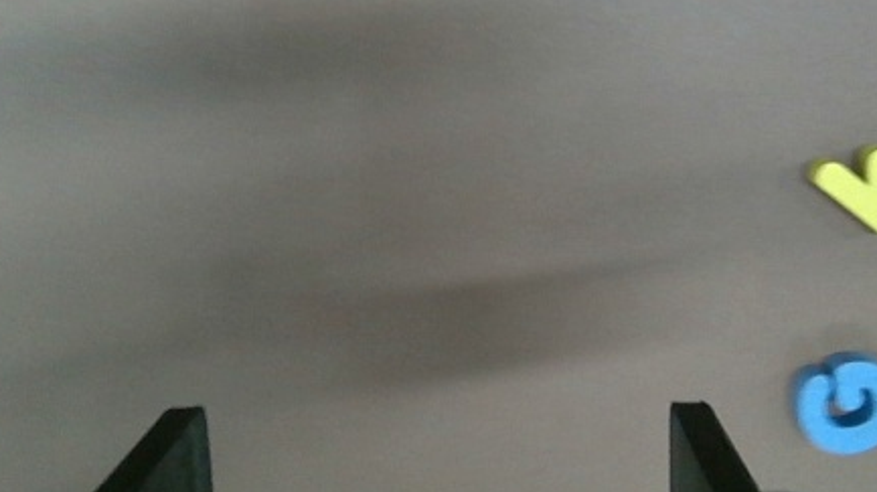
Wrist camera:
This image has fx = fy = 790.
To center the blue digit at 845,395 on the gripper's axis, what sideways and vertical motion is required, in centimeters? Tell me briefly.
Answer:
It's 12.1 centimeters right and 3.1 centimeters down.
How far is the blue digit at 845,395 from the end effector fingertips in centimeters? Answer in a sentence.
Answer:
The gap between the jaw tips and the blue digit at 845,395 is about 14.5 centimeters.
